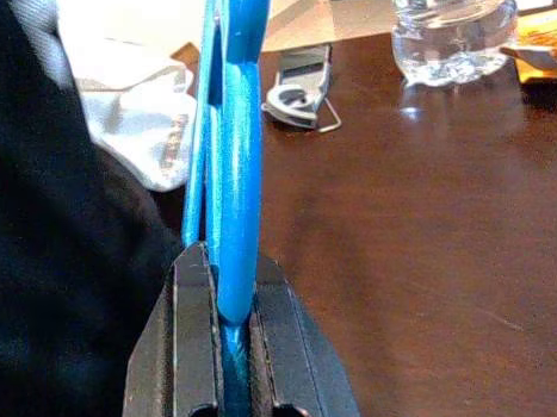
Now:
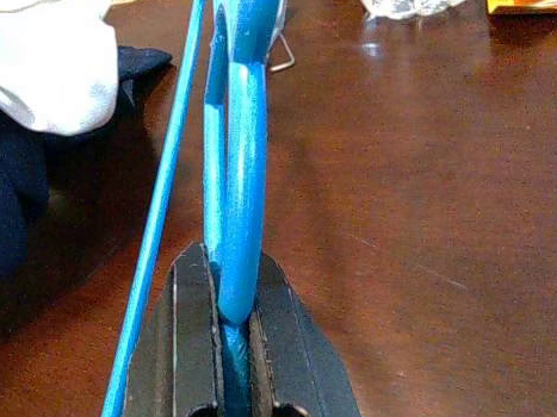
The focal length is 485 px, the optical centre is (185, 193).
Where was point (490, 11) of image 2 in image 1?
[522, 80]
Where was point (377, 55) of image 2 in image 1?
[417, 118]
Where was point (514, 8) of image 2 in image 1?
[545, 79]
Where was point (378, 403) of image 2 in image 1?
out of view
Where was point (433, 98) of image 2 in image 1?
[474, 157]
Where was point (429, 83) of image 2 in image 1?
[470, 145]
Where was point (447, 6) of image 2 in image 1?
[481, 75]
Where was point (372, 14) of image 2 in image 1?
[410, 81]
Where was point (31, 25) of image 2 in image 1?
[132, 97]
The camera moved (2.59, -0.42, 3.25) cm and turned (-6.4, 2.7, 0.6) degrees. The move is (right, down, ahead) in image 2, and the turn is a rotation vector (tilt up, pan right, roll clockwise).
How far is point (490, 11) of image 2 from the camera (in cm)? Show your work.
In image 1: (522, 80)
Lens distortion: small
Corrected for the turn = (522, 80) rotated by (6.4, -2.7, -0.6) degrees = (498, 22)
Shift in y = 22 - 11 = 11 px
Pixels from centre = 22 - 193 = -171 px
Depth = (focal length * move down - pixels from centre * move ahead) / shift = (485 * (-0.42) - (-171) * 3.25) / 11 = (-203.7 - (-555.75)) / 11 = 352.05 / 11 = 32.0 cm
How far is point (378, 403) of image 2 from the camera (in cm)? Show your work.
In image 1: out of view, so can't triangulate
Depth by eye: about 16.5 cm
